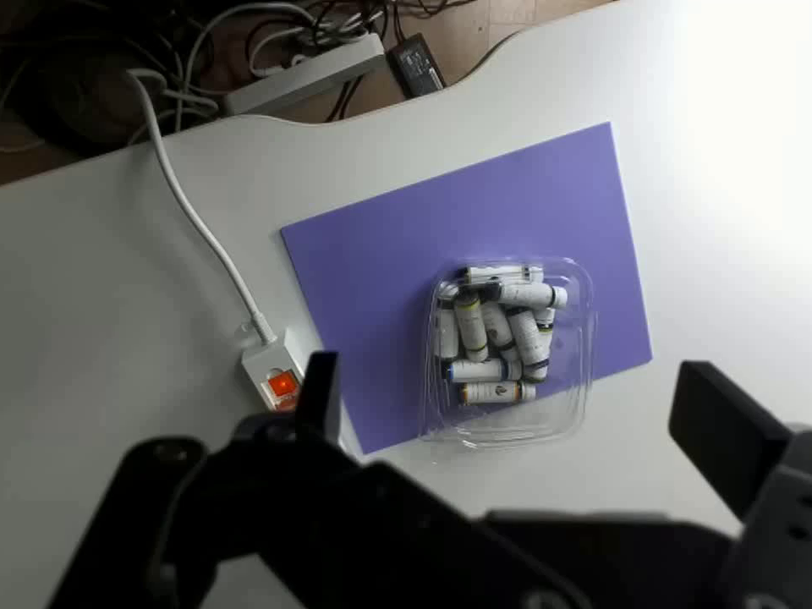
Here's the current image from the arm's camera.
<question>Edge to edge, how wide is the plastic container?</question>
<answer>~0.181 m</answer>
<question>So which is further, the long white power strip located at (350, 60) or the plastic container?</question>
<answer>the long white power strip</answer>
<question>How far is it from the long white power strip located at (350, 60) over to the plastic container located at (467, 419)?</question>
<answer>~0.744 m</answer>
